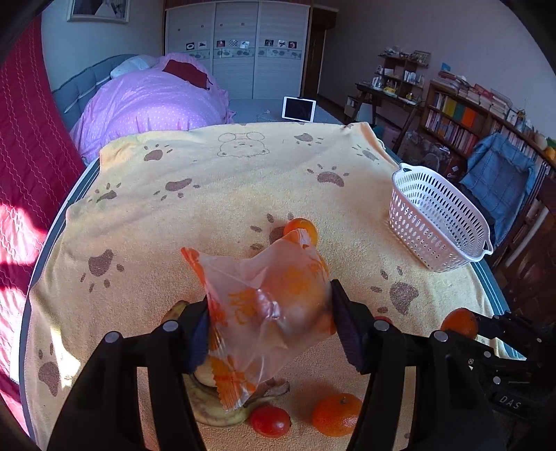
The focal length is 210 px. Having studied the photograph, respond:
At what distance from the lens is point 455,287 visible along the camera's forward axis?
0.216 m

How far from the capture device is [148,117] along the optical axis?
0.738m

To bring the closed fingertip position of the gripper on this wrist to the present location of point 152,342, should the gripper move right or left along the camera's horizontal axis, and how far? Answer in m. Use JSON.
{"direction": "left", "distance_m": 0.043}

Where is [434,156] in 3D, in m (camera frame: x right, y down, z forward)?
(1.366, -0.627, 1.389)

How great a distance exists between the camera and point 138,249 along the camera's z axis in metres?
0.217

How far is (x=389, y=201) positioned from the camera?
32.2 cm

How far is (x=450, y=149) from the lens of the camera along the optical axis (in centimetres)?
139.3

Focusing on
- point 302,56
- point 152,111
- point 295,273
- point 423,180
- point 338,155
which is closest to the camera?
point 295,273

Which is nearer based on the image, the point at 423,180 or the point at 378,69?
the point at 423,180

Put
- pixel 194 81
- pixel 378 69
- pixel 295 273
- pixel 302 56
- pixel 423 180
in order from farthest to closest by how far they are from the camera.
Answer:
pixel 302 56, pixel 378 69, pixel 194 81, pixel 423 180, pixel 295 273

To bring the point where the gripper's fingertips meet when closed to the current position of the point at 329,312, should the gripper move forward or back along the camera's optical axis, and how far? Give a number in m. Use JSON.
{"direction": "back", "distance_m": 0.026}

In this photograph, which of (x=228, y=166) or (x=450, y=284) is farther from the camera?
(x=228, y=166)

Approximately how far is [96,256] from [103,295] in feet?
0.199

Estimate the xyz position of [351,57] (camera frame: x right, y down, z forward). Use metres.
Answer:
(1.439, -3.280, 2.910)

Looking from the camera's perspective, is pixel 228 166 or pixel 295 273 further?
pixel 228 166

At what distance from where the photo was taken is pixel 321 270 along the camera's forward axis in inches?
4.57

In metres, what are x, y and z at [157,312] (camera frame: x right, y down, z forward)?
(-0.116, 0.081, 0.174)

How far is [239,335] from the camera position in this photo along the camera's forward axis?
92mm

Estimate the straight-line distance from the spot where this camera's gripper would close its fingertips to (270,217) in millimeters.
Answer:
150

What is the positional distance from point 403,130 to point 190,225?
8.197ft

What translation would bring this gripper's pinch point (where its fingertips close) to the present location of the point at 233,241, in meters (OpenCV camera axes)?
(-0.048, -0.021, 0.110)

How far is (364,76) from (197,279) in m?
3.984

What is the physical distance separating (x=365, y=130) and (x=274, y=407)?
580mm

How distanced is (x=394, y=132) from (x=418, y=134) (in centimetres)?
70.3

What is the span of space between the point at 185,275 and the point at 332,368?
0.558 feet

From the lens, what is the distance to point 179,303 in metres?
0.169

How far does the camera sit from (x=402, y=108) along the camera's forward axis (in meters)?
1.758
